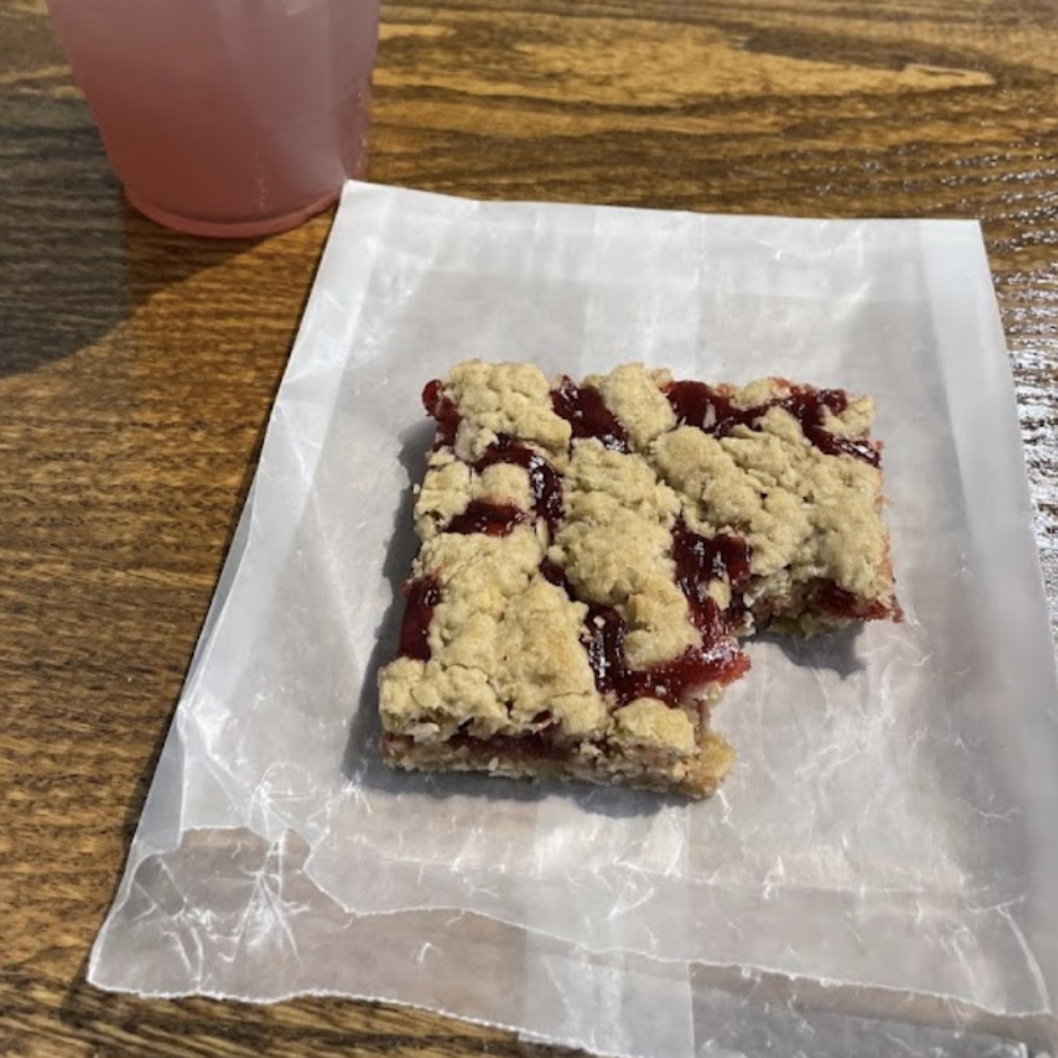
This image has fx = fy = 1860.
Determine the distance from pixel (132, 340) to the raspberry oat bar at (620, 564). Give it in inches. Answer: About 4.6 in.
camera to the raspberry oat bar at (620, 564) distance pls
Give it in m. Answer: 0.323 m from the camera.
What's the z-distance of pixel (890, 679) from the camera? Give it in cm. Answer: About 32.5 cm from the camera.
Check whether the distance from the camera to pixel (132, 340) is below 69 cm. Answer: Yes
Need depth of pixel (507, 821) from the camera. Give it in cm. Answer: Around 30.8 cm.
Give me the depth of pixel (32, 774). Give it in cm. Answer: I'd say 30.8 cm.
